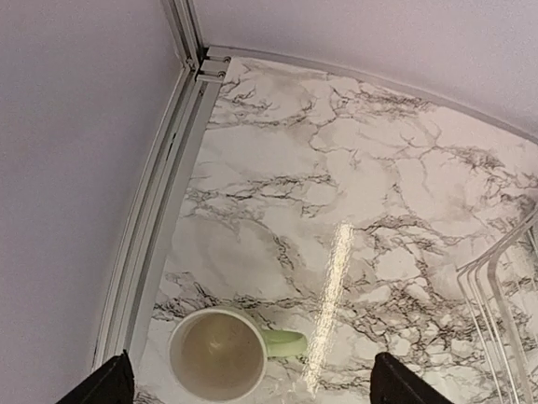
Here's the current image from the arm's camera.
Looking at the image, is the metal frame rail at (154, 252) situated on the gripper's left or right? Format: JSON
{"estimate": "left"}
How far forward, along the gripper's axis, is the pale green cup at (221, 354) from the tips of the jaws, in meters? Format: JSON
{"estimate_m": 0.163}
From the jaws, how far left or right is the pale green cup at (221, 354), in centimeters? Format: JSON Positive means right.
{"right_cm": -3.1}
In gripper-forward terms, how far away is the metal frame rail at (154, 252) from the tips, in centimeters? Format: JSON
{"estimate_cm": 24.6}
